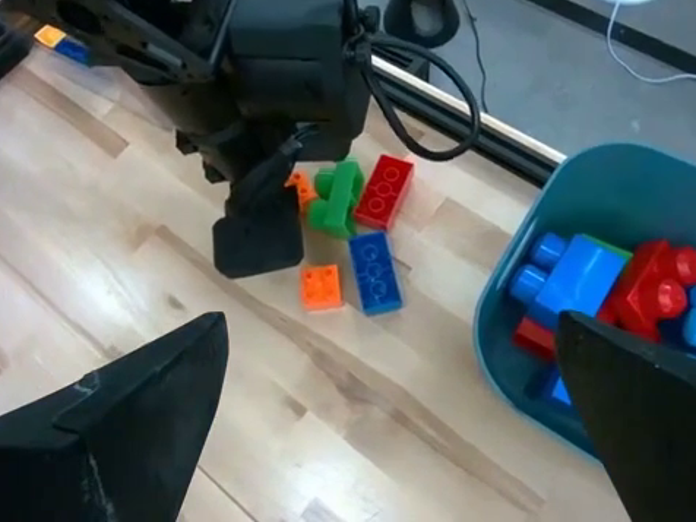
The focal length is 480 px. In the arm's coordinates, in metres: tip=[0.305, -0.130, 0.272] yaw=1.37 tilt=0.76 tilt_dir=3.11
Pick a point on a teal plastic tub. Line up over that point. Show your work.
Teal plastic tub: at (628, 195)
Going straight down, the gripper lands at: (427, 414)
Gap right in the picture ~ 0.147 m
Gap up in the picture ~ 0.139 m
Picture right, in the arm's axes = (cos(yaw), sin(yaw)) = (cos(1.37), sin(1.37)) = (0.199, 0.980)
Picture up, in the arm's axes = (-sin(yaw), cos(yaw)) = (-0.980, 0.199)
Move = gap right * picture right + gap up * picture up = 0.147 * (0.199, 0.980) + 0.139 * (-0.980, 0.199) = (-0.107, 0.172) m
Goal = tip + move = (0.305, -0.130) + (-0.107, 0.172) = (0.198, 0.042) m
Length of the move = sqrt((-0.107)**2 + 0.172**2) = 0.203 m
Lined up before moving (within 0.02 m)? 0.203 >= 0.02, so no
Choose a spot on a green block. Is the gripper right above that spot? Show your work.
Green block: at (338, 180)
Going straight down, the gripper lands at: (427, 414)
Gap right in the picture ~ -0.067 m
Gap up in the picture ~ 0.189 m
Picture right, in the arm's axes = (cos(yaw), sin(yaw)) = (cos(1.37), sin(1.37)) = (0.199, 0.980)
Picture up, in the arm's axes = (-sin(yaw), cos(yaw)) = (-0.980, 0.199)
Move = gap right * picture right + gap up * picture up = -0.067 * (0.199, 0.980) + 0.189 * (-0.980, 0.199) = (-0.199, -0.028) m
Goal = tip + move = (0.305, -0.130) + (-0.199, -0.028) = (0.106, -0.158) m
Length of the move = sqrt((-0.199)**2 + (-0.028)**2) = 0.201 m
Lined up (within 0.02 m)? 0.201 >= 0.02, so no
